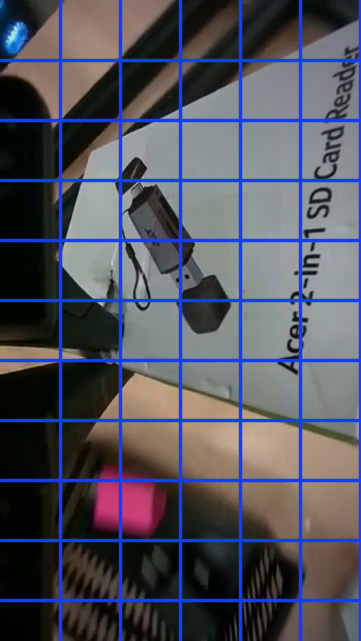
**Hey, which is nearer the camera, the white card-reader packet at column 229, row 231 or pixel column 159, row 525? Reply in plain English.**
Closer: the white card-reader packet at column 229, row 231

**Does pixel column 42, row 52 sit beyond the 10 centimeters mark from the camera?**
yes

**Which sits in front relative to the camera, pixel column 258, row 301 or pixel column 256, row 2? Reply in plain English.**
Pixel column 258, row 301 is nearer the lens.

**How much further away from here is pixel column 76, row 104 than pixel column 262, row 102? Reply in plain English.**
Around 16.3 centimeters, I think.

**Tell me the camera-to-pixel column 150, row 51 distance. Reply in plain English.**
It's roughly 23.6 centimeters from the lens.

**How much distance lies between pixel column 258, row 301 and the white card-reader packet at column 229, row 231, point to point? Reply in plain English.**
Looks like 2.0 centimeters.

